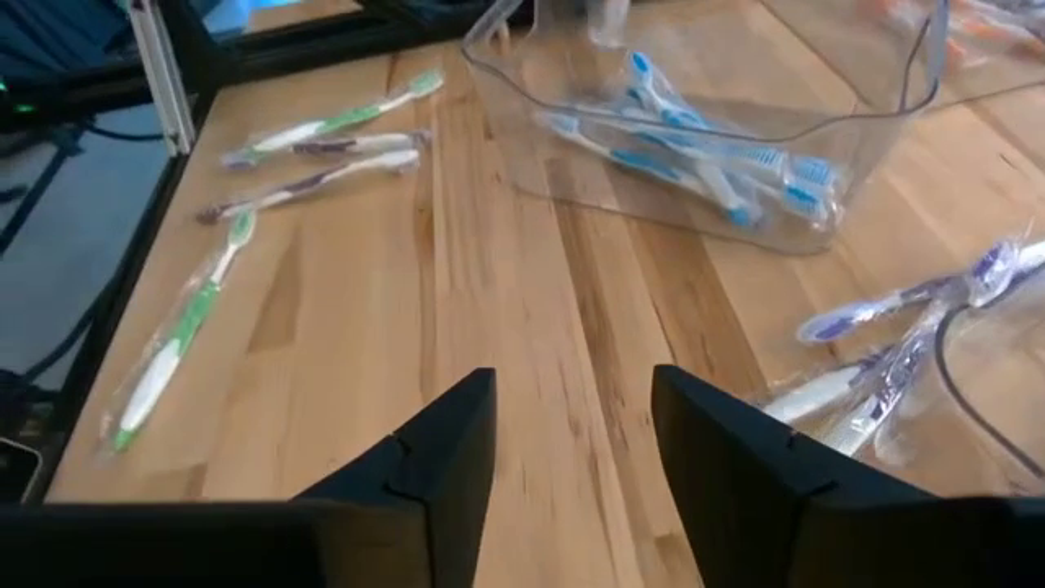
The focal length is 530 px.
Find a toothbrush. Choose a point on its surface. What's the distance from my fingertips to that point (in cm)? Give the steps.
Where the fingertips would meet: pixel (584, 383), depth ≈ 10.9 cm
Toothbrush: pixel (165, 361), depth ≈ 32.7 cm
Forward = object depth - fingertip depth = 32.7 - 10.9 = 21.8 cm
Right of the fingertips ≈ -24.0 cm
Down from the fingertips ≈ 2.4 cm
Straight-line distance = √(forward² + right² + down²) = √(21.8² + (-24.0)² + 2.4²) = 32.5 cm
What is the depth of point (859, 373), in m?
0.264
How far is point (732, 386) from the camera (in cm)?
27.5
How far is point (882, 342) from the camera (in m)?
0.277
